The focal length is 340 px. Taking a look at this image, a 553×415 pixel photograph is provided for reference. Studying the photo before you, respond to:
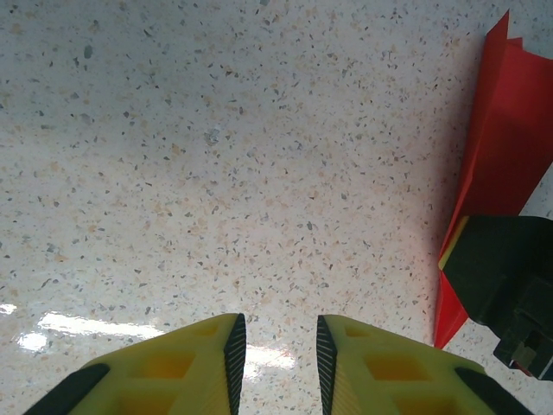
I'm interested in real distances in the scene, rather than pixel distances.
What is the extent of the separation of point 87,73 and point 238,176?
82mm

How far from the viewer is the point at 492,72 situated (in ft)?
0.66

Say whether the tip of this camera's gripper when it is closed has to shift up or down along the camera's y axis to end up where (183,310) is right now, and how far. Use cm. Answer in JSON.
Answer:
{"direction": "down", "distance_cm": 2.1}

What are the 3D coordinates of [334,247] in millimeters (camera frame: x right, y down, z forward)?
(35, 24, 200)

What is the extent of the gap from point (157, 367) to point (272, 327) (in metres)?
0.13

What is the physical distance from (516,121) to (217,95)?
0.616 ft

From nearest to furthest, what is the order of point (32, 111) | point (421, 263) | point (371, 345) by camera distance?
1. point (371, 345)
2. point (32, 111)
3. point (421, 263)

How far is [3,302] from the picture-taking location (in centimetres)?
15.2

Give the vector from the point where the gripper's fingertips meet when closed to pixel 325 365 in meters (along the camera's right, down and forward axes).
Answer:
(0.011, 0.004, -0.011)

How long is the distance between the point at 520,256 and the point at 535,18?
0.546 ft

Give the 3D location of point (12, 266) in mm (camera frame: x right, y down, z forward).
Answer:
(-120, 27, 151)

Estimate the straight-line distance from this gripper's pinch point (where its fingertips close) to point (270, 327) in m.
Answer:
0.11

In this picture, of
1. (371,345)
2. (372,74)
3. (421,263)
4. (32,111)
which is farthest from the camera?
(421,263)

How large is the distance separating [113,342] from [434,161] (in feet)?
0.69

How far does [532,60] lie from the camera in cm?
20.6

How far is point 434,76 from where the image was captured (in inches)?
7.92

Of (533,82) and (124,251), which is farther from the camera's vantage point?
(533,82)

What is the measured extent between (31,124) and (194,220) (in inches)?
3.24

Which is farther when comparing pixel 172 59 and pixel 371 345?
pixel 172 59

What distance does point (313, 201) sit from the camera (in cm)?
19.0

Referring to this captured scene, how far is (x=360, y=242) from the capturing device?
205 millimetres

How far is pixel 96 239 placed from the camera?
0.16 m

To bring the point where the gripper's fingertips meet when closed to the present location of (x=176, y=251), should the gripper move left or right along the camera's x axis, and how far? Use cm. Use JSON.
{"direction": "left", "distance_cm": 5.2}

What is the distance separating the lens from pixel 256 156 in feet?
0.58

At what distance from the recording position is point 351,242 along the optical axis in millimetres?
203

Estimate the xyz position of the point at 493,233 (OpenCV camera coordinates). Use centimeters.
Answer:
(11.1, 1.4, 17.1)

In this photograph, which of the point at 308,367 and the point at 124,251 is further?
the point at 308,367
